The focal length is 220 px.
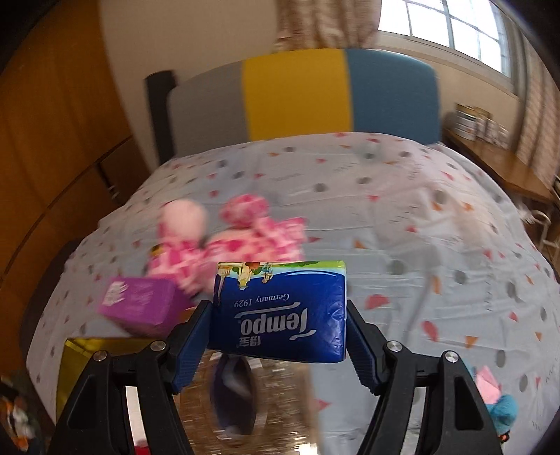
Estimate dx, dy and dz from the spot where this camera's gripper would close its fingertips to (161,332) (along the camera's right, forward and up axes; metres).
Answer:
(-0.128, 0.072, -0.061)

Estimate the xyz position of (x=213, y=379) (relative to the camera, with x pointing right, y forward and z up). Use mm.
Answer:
(-48, 139, -105)

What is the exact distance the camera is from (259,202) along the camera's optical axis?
240 mm

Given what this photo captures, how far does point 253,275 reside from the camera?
109mm

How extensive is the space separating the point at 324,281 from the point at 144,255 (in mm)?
427

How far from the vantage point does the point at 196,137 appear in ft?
2.548

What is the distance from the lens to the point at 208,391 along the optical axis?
13.2cm

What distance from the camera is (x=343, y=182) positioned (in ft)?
1.533

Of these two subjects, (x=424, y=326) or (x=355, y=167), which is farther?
(x=355, y=167)

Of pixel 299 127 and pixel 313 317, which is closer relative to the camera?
pixel 313 317

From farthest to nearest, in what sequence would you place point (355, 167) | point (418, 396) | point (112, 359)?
point (355, 167)
point (418, 396)
point (112, 359)

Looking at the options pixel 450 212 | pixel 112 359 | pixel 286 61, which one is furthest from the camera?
pixel 286 61

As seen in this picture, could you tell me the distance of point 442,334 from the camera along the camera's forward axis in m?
0.212

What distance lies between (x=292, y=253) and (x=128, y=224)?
0.481m

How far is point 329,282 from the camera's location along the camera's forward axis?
9.9 cm

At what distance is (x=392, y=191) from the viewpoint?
1.291 ft

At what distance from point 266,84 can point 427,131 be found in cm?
61.5

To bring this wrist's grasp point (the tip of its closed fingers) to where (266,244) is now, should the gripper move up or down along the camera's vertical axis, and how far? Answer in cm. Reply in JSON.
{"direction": "up", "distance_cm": 3.7}

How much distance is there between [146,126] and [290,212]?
3.972ft

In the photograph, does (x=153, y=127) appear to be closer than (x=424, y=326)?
No

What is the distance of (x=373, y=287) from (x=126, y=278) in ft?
1.112

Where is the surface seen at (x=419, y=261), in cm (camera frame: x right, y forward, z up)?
(22.7, 28.3, -2.7)

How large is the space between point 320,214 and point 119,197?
3.870 feet

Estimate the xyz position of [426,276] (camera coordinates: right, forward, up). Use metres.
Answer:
(0.230, 0.266, -0.048)

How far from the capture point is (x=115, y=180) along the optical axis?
949 millimetres

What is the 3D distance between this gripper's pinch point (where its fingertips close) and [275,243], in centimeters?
13.1

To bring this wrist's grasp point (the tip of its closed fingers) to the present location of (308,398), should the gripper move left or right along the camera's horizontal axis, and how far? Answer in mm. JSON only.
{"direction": "right", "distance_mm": 23}
